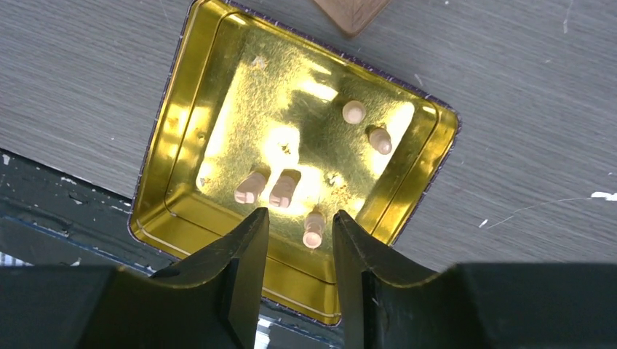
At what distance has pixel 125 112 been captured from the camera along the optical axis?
0.252 m

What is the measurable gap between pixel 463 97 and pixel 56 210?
1.172ft

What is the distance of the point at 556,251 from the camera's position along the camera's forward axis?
0.250m

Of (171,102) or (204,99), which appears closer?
(171,102)

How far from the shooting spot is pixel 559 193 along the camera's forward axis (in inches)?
9.29

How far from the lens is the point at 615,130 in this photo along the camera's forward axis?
0.717ft

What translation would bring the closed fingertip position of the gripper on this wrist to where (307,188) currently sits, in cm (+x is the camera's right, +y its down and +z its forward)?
(0.5, -1.0, 10.3)

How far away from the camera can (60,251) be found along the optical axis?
0.294 m

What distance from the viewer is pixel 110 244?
291 mm

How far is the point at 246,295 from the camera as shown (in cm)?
9.1

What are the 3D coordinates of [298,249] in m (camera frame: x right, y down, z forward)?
(-0.005, 0.061, 0.270)

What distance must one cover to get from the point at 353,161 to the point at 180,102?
13.1cm

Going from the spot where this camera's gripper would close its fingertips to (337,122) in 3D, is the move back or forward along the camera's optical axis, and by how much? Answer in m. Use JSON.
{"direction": "forward", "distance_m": 0.085}

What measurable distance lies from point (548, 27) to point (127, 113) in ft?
1.020

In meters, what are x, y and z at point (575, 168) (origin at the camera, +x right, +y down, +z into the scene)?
(0.200, -0.007, 0.229)

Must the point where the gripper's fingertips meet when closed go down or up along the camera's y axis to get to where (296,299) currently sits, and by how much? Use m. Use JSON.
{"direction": "down", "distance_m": 0.071}

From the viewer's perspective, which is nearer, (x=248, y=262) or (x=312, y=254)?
(x=248, y=262)

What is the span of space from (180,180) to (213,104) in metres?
0.070

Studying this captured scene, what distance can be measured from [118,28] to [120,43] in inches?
0.42

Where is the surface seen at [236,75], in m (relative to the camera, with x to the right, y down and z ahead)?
(-0.050, -0.076, 0.231)

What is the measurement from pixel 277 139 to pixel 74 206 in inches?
7.87

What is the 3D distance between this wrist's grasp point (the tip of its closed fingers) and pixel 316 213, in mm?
109

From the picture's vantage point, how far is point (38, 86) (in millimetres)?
253

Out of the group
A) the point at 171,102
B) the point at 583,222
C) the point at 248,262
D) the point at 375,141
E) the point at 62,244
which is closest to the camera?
the point at 248,262

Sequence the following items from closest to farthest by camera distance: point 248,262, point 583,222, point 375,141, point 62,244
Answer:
point 248,262, point 375,141, point 583,222, point 62,244

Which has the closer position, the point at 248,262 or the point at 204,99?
the point at 248,262

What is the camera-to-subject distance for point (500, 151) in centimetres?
23.1
